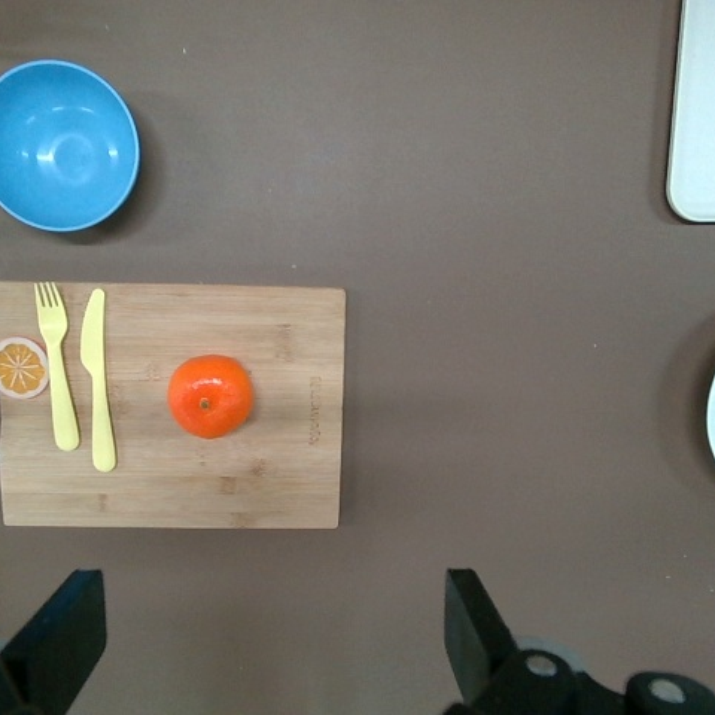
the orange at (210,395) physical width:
72 millimeters.
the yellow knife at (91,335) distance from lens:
532 millimeters.
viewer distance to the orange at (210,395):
491 millimeters.
